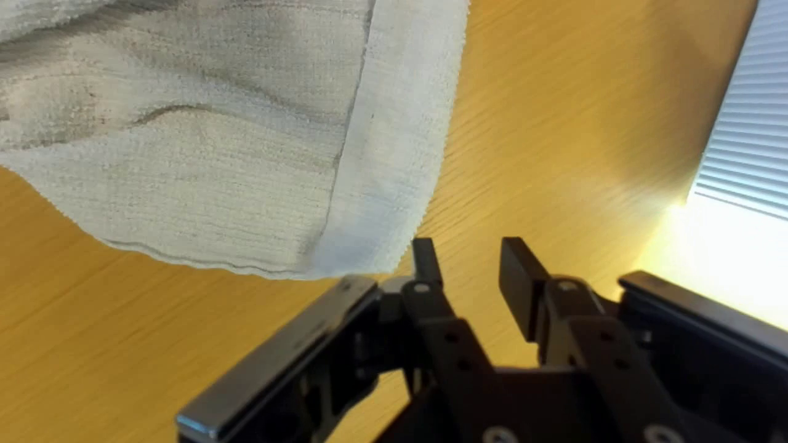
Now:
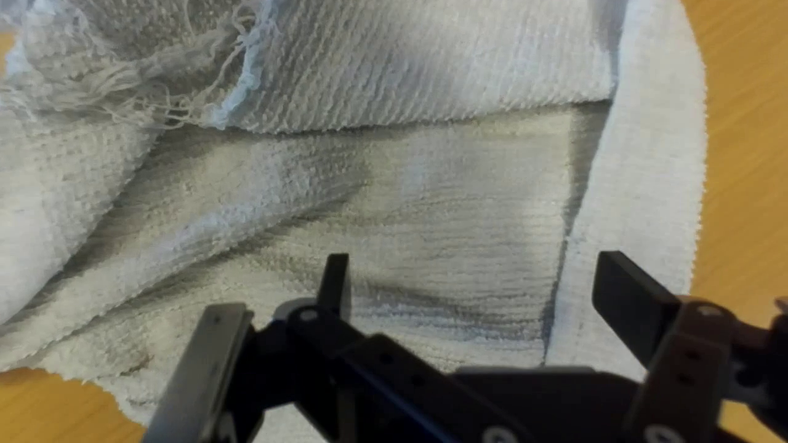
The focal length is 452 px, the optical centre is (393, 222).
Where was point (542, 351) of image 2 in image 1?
[350, 135]
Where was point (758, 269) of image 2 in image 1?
[525, 88]
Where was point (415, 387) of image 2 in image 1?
on the gripper
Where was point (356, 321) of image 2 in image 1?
[197, 100]
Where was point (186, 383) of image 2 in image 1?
on the gripper
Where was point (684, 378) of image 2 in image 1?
on the gripper
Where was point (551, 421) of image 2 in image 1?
on the gripper
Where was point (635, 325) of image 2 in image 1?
on the gripper
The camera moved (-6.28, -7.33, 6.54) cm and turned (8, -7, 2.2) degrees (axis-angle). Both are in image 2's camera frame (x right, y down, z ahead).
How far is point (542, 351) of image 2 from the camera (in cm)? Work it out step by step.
Same point in image 1: (350, 135)
Lens distortion: small
With the camera's turn undone = (350, 135) rotated by (-8, 7, -2.2) degrees = (404, 200)
Disparity in y = 200 - 351 = -151 px
Pixels from centre = 200 - 222 = -22 px
Depth = (focal length × move down - pixels from centre × move ahead) / disparity = (452 × (-7.33) - (-22) × 6.54) / (-151) = (-3313.16 - (-143.88)) / (-151) = -3169.28 / (-151) = 21.0 cm
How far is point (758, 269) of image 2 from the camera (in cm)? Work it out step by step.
Same point in image 1: (525, 88)
Lens distortion: small
With the camera's turn undone = (525, 88) rotated by (-8, 7, -2.2) degrees = (578, 144)
Disparity in x = 578 - 758 = -180 px
Pixels from centre = 578 - 393 = 185 px
Depth = (focal length × move right - pixels from centre × move ahead) / disparity = (452 × (-6.28) - 185 × 6.54) / (-180) = (-2838.56 - 1209.9) / (-180) = -4048.46 / (-180) = 22.5 cm
